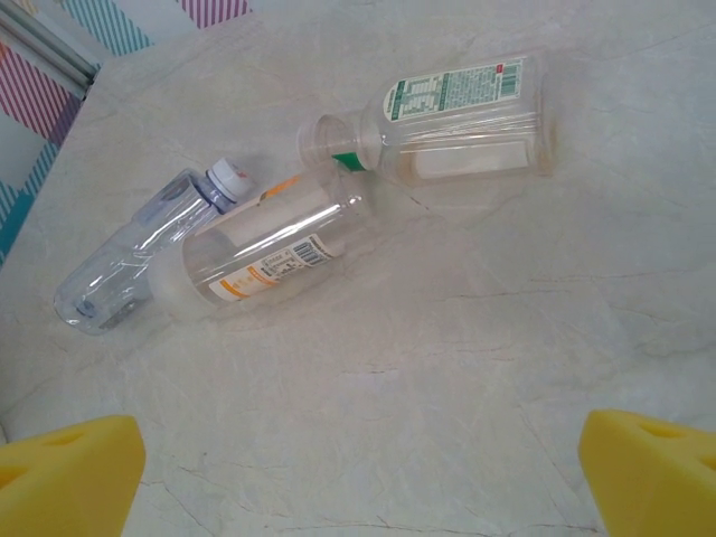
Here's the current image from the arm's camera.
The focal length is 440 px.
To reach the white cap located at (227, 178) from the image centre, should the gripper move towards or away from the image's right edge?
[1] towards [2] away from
[2] away from
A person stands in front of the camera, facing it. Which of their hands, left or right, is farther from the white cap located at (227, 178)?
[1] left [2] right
[1] left
